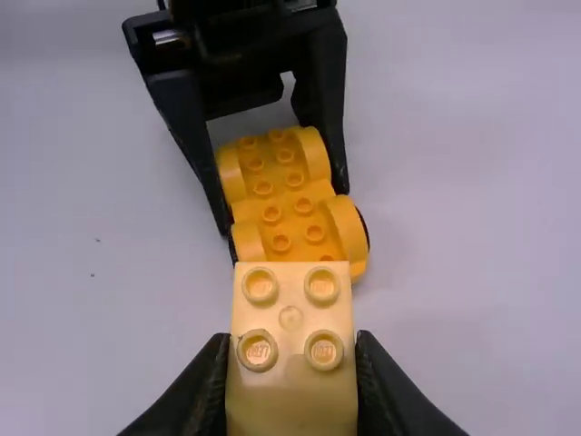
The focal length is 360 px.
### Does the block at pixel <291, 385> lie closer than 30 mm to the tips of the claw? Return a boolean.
true

